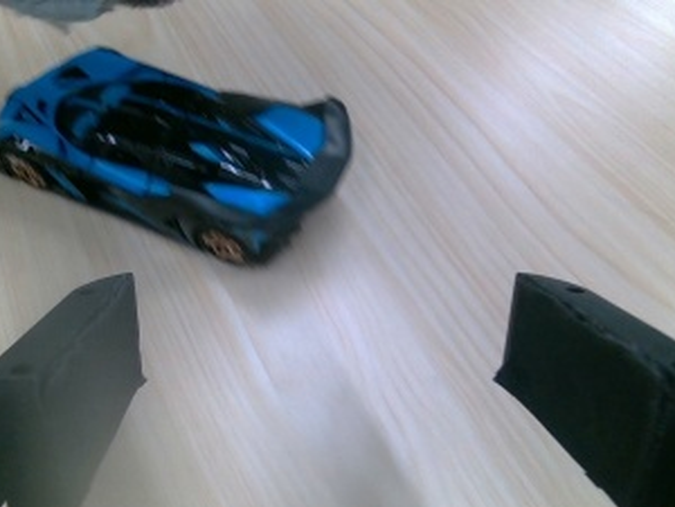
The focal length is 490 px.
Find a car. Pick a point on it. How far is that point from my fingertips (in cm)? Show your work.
Where the fingertips would meet: at (317, 298), depth ≈ 11.2 cm
Car: at (208, 163), depth ≈ 17.3 cm
Forward = object depth − fingertip depth = 17.3 − 11.2 = 6.1 cm
Right of the fingertips ≈ -3.4 cm
Down from the fingertips ≈ -4.4 cm
Distance = √(forward² + right² + down²) = √(6.1² + (-3.4)² + (-4.4)²) = 8.3 cm
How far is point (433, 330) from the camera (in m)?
0.174
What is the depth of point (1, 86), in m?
0.238
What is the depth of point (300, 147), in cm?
17.7
